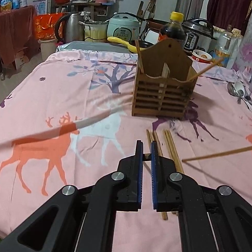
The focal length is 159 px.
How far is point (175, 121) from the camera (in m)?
0.417
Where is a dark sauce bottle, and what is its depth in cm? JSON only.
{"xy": [173, 30], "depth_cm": 37.3}
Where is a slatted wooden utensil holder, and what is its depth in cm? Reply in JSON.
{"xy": [162, 90], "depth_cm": 38.1}
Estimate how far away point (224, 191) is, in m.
0.059
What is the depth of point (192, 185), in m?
0.066
